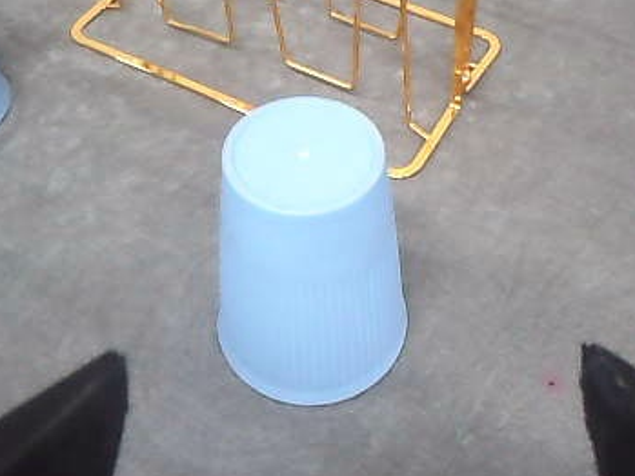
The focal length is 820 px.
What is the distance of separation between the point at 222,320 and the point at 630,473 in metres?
0.246

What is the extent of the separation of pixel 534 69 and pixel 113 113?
0.769ft

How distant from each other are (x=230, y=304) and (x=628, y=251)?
0.189m

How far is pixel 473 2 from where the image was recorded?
1.260ft

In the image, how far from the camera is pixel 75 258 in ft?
1.274

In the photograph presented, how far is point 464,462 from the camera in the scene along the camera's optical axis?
325mm

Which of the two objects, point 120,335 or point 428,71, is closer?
point 120,335

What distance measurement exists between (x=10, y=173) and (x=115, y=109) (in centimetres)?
6.3

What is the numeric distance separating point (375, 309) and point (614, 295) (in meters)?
0.122

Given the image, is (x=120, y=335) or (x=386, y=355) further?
(x=120, y=335)

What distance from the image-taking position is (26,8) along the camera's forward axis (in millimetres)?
502

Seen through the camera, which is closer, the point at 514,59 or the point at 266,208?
the point at 266,208

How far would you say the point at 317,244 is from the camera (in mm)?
276

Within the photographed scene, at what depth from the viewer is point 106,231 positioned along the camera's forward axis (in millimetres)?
397

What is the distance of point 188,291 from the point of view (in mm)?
376

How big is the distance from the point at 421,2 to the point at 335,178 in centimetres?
26.2

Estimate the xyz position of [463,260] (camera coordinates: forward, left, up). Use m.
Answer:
(0.381, -0.068, -0.011)

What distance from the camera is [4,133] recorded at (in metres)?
0.439

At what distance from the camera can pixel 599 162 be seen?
0.413 meters

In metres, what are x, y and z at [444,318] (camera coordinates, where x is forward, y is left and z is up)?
(0.363, -0.056, -0.036)

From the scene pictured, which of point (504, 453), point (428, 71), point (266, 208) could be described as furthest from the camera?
point (428, 71)

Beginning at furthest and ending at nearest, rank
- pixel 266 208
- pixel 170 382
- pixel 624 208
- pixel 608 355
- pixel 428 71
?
pixel 428 71 > pixel 624 208 > pixel 170 382 > pixel 266 208 > pixel 608 355

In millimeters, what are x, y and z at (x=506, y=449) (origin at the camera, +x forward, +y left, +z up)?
(327, -74, -83)
